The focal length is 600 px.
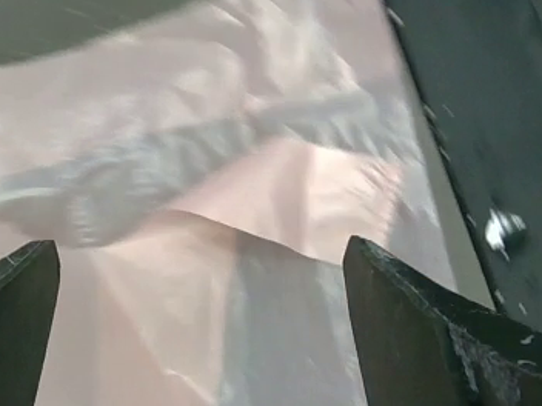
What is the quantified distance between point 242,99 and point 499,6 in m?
0.134

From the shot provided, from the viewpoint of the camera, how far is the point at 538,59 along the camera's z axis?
0.297 meters

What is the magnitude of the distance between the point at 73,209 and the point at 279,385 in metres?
0.153

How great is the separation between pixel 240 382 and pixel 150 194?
0.369 feet

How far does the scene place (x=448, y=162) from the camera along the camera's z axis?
0.996 feet

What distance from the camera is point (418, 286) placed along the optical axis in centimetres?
11.5

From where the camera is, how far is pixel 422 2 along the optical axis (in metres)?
0.311

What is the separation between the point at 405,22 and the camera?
1.026 feet

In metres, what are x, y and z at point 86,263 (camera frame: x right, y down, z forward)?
(-0.107, 0.035, 0.340)

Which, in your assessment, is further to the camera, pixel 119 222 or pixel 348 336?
pixel 119 222

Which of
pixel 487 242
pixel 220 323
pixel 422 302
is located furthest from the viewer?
pixel 220 323

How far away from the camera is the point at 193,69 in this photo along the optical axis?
337mm

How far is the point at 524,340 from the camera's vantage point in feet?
0.298

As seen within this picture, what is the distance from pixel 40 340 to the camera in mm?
132

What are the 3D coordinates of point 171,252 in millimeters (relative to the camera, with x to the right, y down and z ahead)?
(-55, 28, 330)

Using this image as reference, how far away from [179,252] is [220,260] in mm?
24

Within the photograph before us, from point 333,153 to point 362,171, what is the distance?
1.8 centimetres

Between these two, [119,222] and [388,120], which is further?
[119,222]

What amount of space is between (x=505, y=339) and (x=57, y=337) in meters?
0.300

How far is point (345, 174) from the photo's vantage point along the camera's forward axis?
0.314 meters

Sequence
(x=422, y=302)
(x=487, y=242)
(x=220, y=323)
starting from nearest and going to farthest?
1. (x=422, y=302)
2. (x=487, y=242)
3. (x=220, y=323)

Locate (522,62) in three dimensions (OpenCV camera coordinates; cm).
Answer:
(11.8, -6.7, 29.8)

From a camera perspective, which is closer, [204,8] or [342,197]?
[342,197]
